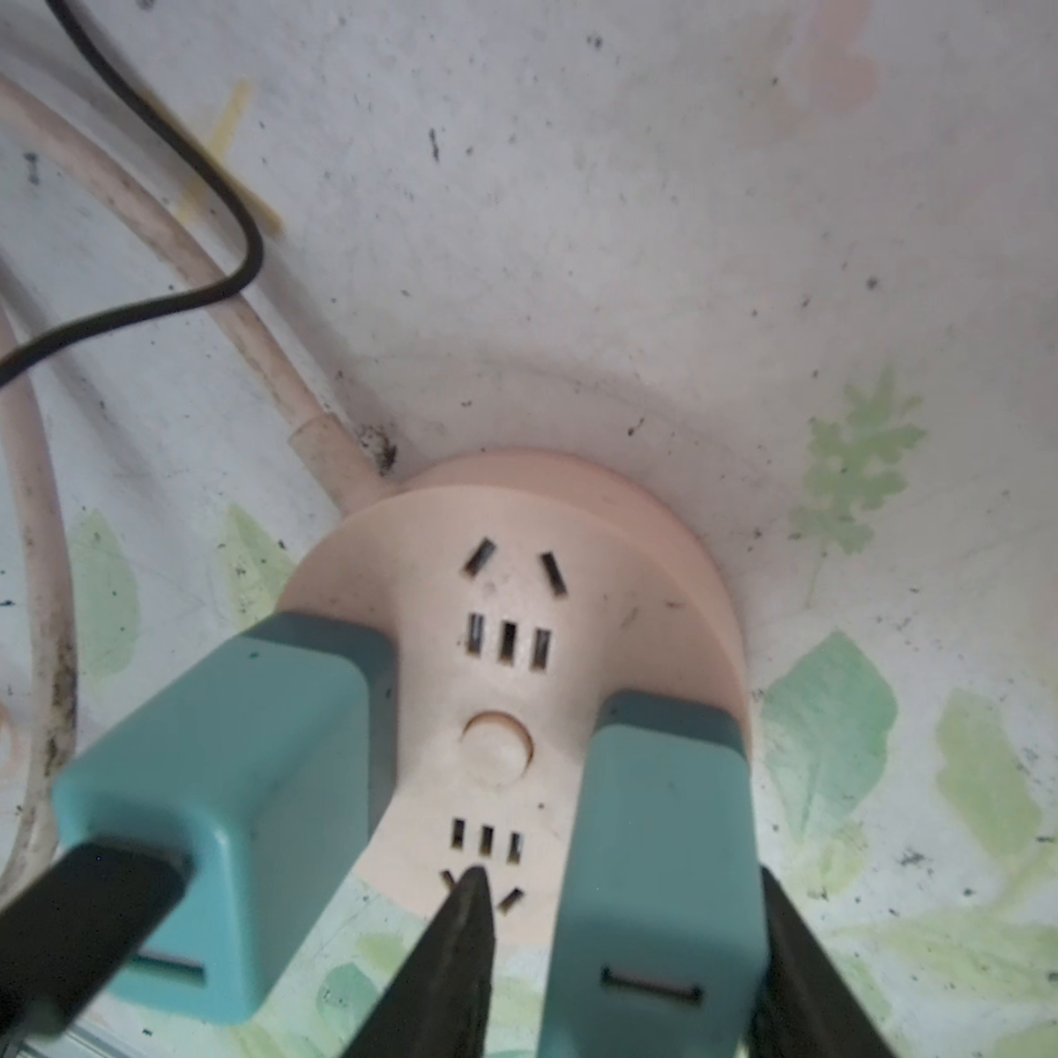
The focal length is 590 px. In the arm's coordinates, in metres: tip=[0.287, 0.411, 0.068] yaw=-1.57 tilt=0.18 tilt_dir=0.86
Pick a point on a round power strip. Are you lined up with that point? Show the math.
Round power strip: pixel (544, 592)
Spot straight below the gripper: (617, 891)
Error right in the image ~ -0.017 m
Error up in the image ~ 0.037 m
Image right, in the arm's axes = (cos(yaw), sin(yaw)) = (cos(-1.57), sin(-1.57)) = (0.001, -1.000)
Image up, in the arm's axes = (-sin(yaw), cos(yaw)) = (1.000, 0.001)
Move = error right * image right + error up * image up = -0.017 * (0.001, -1.000) + 0.037 * (1.000, 0.001) = (0.037, 0.017) m
Target = tip + move = (0.287, 0.411) + (0.037, 0.017) = (0.324, 0.428) m
Length of the move = sqrt(0.037**2 + 0.017**2) = 0.041 m
Lined up (within 0.02 m)? 0.041 >= 0.02, so no
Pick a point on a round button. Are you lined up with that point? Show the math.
Round button: pixel (497, 747)
Spot straight below the gripper: (617, 891)
Error right in the image ~ -0.026 m
Error up in the image ~ 0.008 m
Image right, in the arm's axes = (cos(yaw), sin(yaw)) = (cos(-1.57), sin(-1.57)) = (0.001, -1.000)
Image up, in the arm's axes = (-sin(yaw), cos(yaw)) = (1.000, 0.001)
Move = error right * image right + error up * image up = -0.026 * (0.001, -1.000) + 0.008 * (1.000, 0.001) = (0.008, 0.026) m
Target = tip + move = (0.287, 0.411) + (0.008, 0.026) = (0.295, 0.437) m
Length of the move = sqrt(0.008**2 + 0.026**2) = 0.027 m
Lined up (within 0.02 m)? 0.027 >= 0.02, so no
